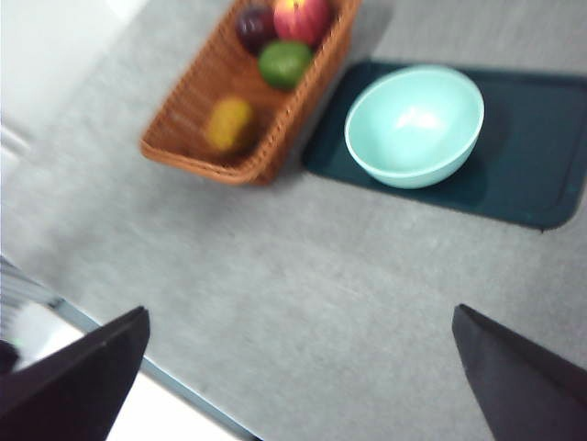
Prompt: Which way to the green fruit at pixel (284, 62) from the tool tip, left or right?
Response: Left.

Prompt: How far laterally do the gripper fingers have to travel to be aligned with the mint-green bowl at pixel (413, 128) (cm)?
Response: 11.4 cm to the right.

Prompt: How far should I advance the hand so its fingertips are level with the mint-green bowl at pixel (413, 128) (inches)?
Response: 12.7 in.

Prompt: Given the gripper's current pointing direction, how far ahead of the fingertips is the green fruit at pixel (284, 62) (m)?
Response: 0.402 m.

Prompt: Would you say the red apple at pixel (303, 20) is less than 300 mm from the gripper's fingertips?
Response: No.

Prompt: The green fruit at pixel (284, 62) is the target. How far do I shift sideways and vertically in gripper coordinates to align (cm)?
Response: 1.8 cm to the left; 6.8 cm up.

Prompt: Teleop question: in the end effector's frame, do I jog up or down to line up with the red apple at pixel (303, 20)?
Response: Up.

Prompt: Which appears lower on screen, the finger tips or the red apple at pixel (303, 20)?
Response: The finger tips.

